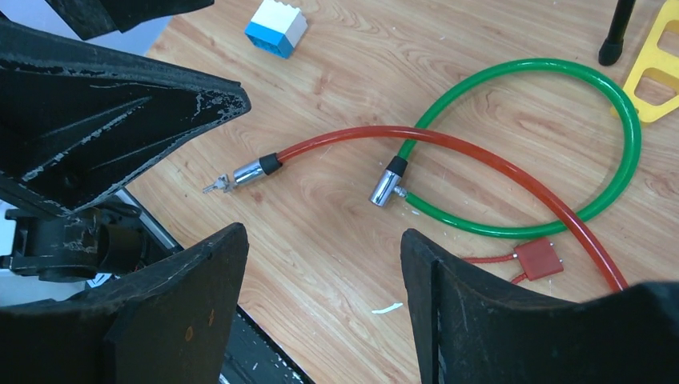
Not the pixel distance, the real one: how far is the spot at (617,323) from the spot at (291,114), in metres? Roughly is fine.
The actual distance between the spot at (617,323) and the spot at (291,114) is close to 0.44 metres.
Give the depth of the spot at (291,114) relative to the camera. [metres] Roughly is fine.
Relative to the camera, the spot at (291,114) sits at a depth of 0.45 metres.
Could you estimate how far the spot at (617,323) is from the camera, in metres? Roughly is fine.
Along the camera's viewing axis, the spot at (617,323) is 0.04 metres out.
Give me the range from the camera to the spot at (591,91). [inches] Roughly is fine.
From the viewpoint of this photo, the spot at (591,91) is 14 inches away.
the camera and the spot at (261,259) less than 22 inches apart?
yes
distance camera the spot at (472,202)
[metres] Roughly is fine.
The distance from the camera to the spot at (472,202) is 0.36 metres.
